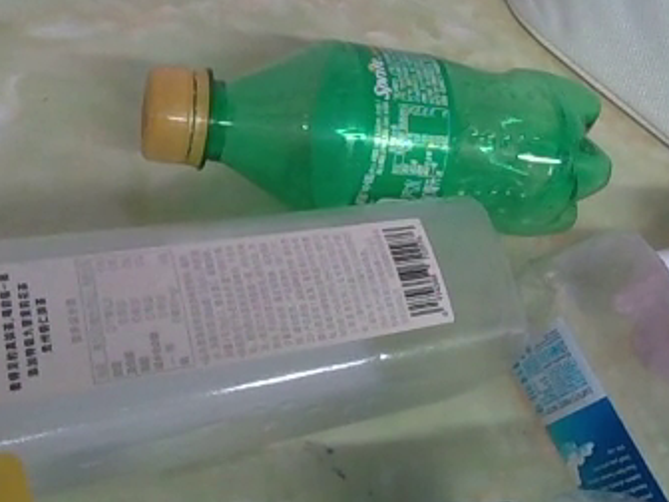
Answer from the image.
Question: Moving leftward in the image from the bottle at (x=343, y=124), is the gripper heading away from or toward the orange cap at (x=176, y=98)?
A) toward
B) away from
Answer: A

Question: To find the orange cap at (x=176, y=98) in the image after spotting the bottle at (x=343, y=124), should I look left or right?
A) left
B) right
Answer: A

